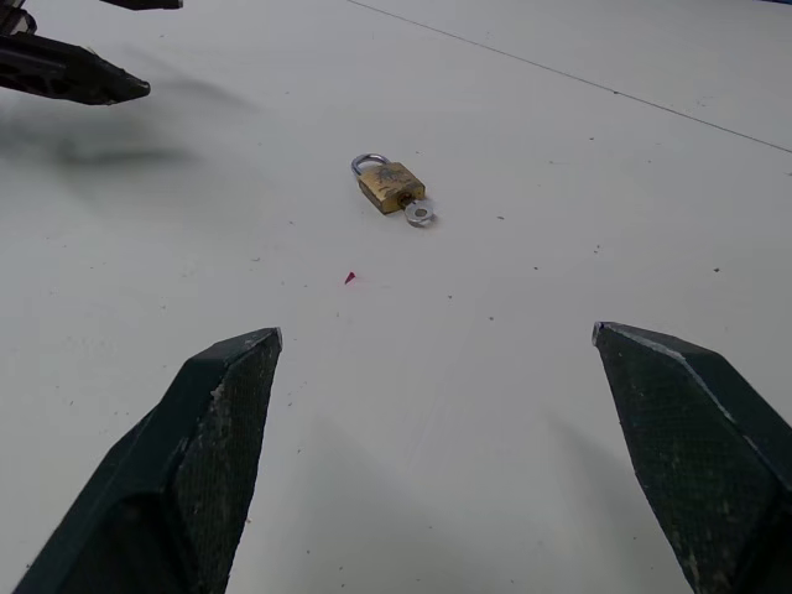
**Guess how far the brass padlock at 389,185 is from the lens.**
21.4 cm

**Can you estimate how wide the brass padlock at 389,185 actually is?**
2.2 cm

